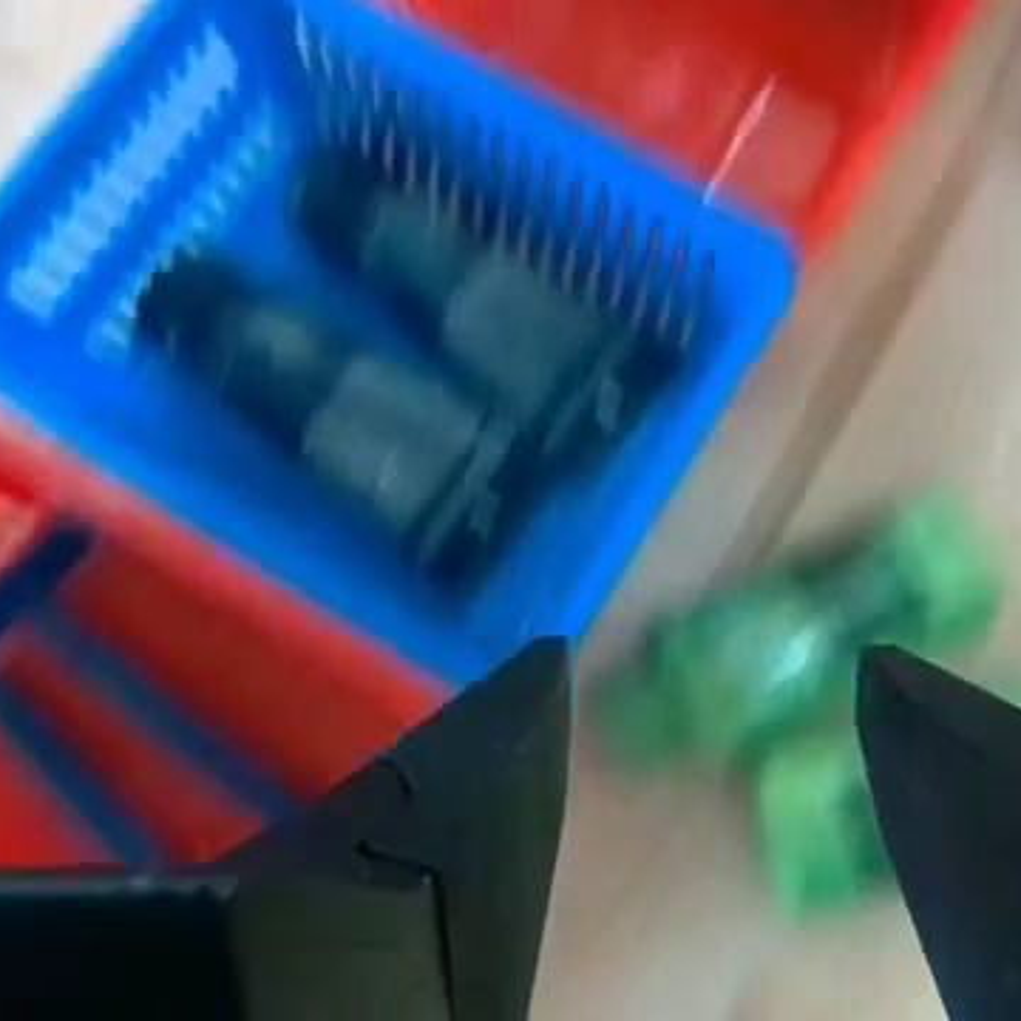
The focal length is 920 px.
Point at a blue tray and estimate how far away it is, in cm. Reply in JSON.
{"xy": [236, 75], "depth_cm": 22.0}
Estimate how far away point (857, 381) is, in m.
0.28
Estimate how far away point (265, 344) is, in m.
0.22
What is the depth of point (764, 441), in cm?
27.6
